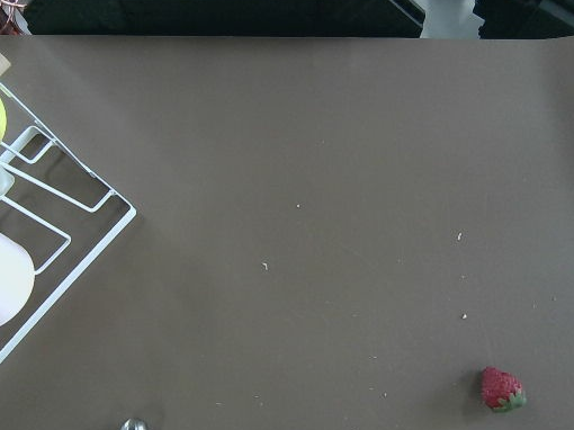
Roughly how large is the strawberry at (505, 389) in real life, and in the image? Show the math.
Physical size ≈ 3.1 cm
Endpoints: (481, 389), (522, 389)
Size in pixels = 522 - 481 = 41 px
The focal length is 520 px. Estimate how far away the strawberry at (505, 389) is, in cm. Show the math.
Distance from the camera = focal length · physical size / size in pixels = 520 · 3.1 / 41 = 39.3 cm
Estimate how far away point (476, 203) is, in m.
0.478
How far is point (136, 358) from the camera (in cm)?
44.9
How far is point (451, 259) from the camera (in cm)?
46.6
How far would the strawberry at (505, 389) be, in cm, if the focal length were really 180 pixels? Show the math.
Distance from the camera = focal length · physical size / size in pixels = 180 · 3.1 / 41 = 13.6 cm
